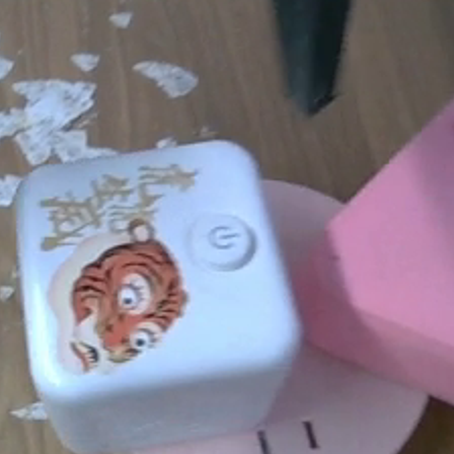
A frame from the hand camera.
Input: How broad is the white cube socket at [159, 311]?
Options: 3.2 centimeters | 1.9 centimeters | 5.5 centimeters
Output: 5.5 centimeters
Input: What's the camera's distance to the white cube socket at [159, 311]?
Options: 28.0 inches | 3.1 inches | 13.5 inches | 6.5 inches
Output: 6.5 inches
